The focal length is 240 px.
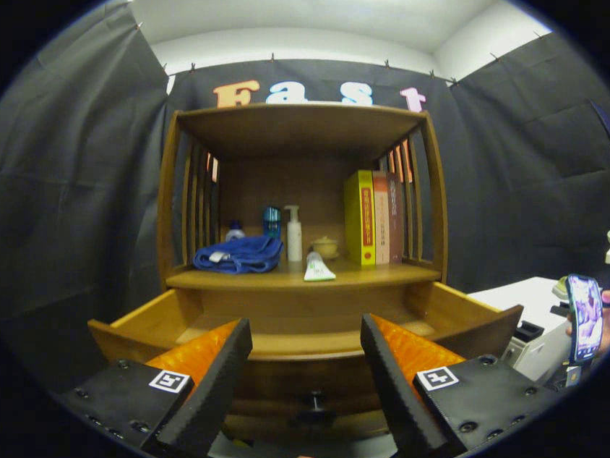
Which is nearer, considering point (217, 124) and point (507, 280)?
point (217, 124)

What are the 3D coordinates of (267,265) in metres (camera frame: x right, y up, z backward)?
(-0.080, -0.089, -0.487)

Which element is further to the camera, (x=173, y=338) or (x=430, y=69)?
(x=430, y=69)

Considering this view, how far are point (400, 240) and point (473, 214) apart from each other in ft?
2.70

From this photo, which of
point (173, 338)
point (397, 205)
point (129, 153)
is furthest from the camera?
point (129, 153)

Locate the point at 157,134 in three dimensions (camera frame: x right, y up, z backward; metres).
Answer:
(-0.825, 0.598, -1.033)

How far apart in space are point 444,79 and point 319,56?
0.93 meters

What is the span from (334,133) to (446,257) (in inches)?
16.43

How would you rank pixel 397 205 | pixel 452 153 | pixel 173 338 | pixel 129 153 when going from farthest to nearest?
pixel 452 153, pixel 129 153, pixel 397 205, pixel 173 338

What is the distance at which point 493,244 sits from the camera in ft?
3.42

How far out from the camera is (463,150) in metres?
1.09

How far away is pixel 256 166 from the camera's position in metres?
0.73

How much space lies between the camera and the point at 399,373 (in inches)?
2.94

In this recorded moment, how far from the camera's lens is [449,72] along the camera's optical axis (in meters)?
1.24

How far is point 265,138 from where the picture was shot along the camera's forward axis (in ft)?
1.87

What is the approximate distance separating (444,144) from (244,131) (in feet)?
3.73

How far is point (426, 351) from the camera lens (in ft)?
0.29

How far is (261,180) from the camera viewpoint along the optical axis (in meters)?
0.73

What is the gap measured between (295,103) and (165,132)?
41.13 inches

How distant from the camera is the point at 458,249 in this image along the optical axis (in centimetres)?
103.8

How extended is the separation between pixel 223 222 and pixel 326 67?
1243 millimetres

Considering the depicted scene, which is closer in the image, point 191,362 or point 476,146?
point 191,362

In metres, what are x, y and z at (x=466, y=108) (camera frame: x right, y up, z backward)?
(1.097, 0.940, -1.125)
